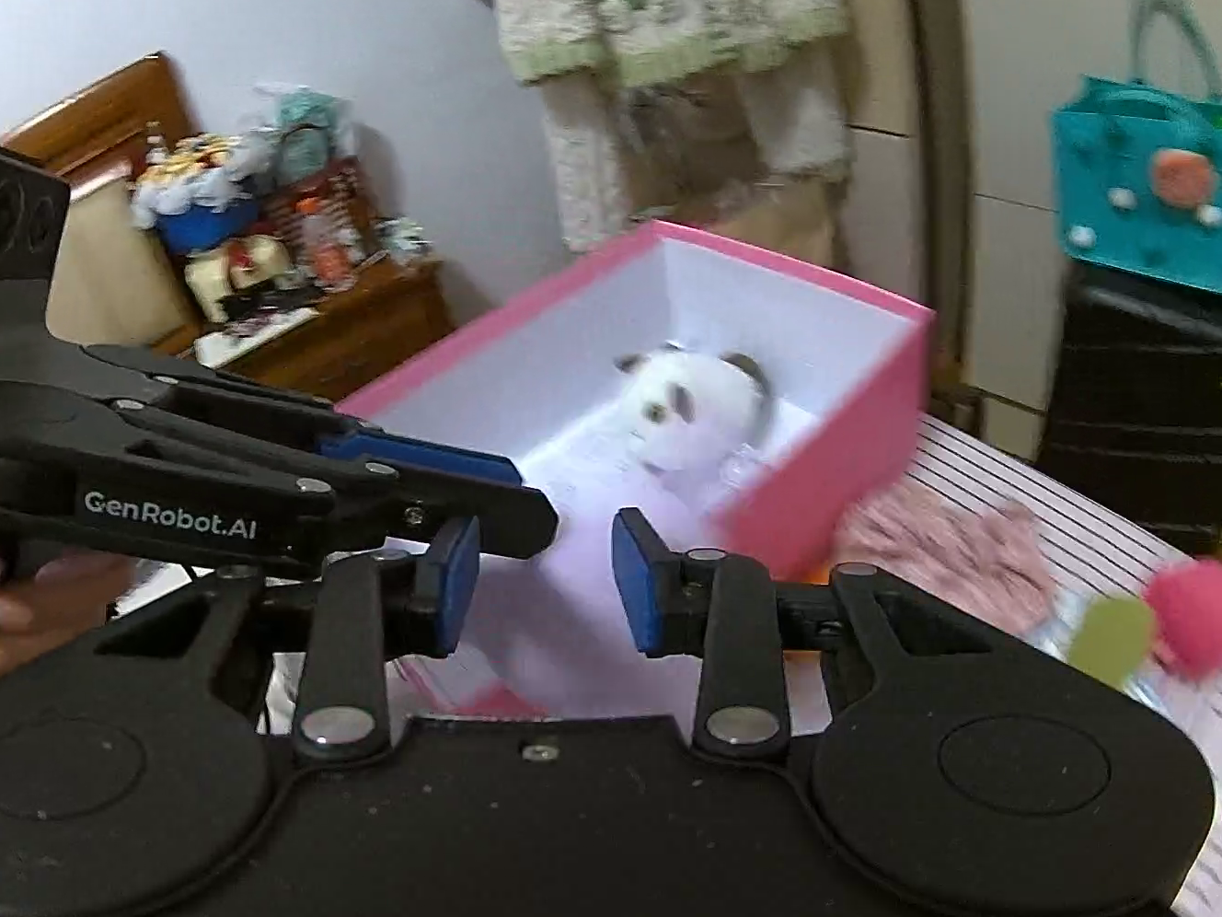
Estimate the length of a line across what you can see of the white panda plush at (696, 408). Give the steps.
Physical size ≈ 6.6 cm
Endpoints: (688, 351), (704, 466)
Size in pixels = √((704 - 688)² + (466 - 351)²) = 116 px
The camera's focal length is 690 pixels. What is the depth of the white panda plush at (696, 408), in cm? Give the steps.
Distance = focal length · physical size / size in pixels = 690 · 6.6 / 116 = 39.3 cm
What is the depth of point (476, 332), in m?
0.41
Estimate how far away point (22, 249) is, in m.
0.16
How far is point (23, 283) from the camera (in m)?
0.17
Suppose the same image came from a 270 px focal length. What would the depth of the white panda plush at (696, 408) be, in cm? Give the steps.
Distance = focal length · physical size / size in pixels = 270 · 6.6 / 116 = 15.4 cm
